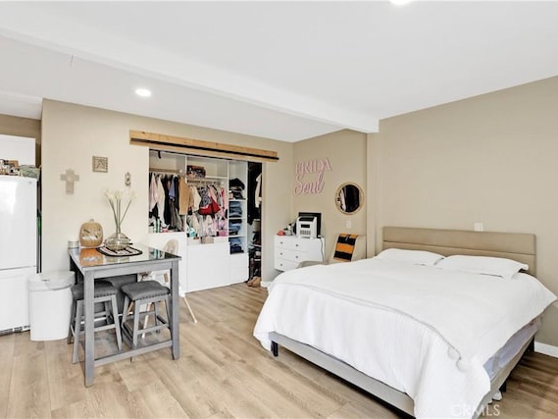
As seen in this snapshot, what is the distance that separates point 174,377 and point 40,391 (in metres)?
0.89

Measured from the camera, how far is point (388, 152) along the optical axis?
4078 millimetres

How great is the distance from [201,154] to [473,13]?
11.2 feet

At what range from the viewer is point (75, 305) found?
281cm

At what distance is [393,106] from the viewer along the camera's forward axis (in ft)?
11.9

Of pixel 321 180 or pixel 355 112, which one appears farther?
pixel 321 180

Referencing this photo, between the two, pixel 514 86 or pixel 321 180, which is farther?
pixel 321 180

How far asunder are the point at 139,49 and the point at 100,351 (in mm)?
2535

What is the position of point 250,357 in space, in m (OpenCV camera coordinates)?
(-0.25, 1.27, 2.71)

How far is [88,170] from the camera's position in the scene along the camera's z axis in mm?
3527

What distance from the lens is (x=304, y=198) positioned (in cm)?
533

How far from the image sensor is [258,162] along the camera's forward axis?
525 cm

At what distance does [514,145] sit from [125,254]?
3776 millimetres

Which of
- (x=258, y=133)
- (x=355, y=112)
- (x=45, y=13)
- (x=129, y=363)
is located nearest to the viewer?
(x=45, y=13)

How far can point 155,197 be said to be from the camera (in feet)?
14.9

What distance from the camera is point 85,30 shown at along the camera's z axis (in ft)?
6.58

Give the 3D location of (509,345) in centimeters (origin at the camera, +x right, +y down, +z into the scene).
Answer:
(158, 93, 221)

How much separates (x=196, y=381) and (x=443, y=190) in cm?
312

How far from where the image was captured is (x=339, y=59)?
250 centimetres

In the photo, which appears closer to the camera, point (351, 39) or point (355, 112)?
point (351, 39)

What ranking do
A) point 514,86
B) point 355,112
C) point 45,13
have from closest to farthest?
point 45,13
point 514,86
point 355,112

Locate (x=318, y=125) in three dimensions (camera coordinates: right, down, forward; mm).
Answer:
(539, -1167, 4391)

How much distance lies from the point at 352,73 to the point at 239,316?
2.86 metres
